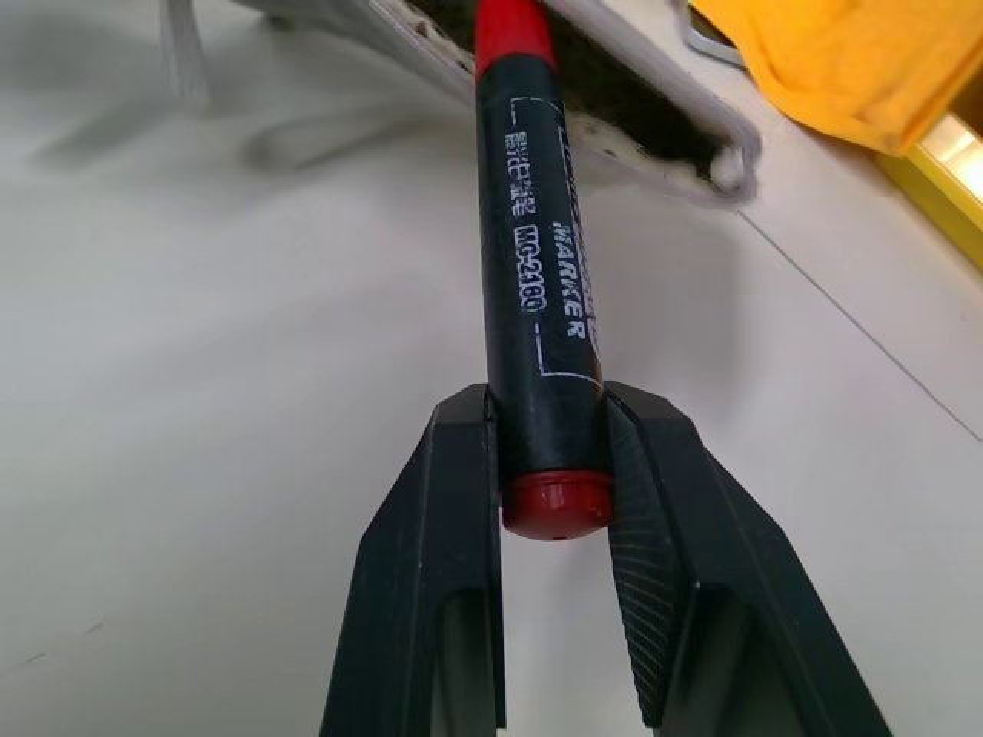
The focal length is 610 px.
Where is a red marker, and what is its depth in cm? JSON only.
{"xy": [541, 337], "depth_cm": 9.4}
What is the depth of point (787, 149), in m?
0.33
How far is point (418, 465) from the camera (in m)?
0.07
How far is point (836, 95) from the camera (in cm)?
32.3
